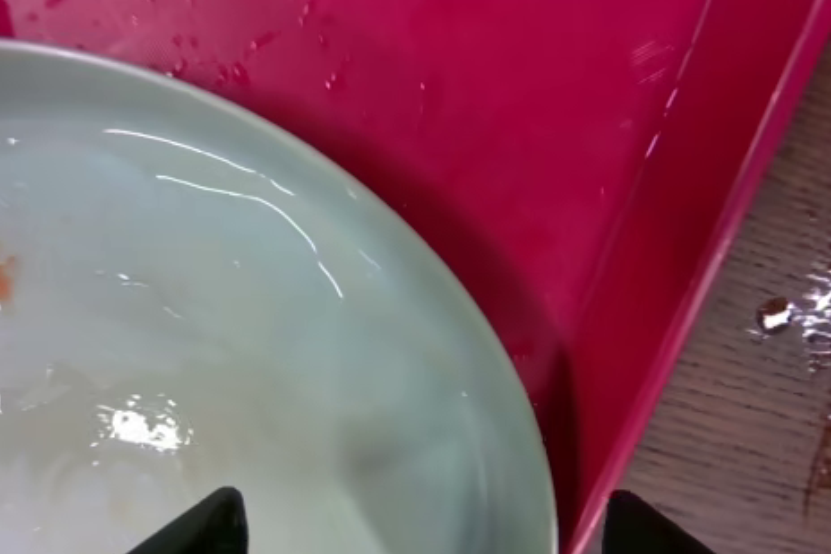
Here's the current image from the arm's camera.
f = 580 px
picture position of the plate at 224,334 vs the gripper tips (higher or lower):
higher
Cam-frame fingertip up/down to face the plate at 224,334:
up
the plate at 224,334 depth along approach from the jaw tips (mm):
29
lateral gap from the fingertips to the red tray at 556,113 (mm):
right by 24
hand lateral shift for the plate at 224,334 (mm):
left by 39
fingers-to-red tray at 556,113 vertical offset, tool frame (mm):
up by 58
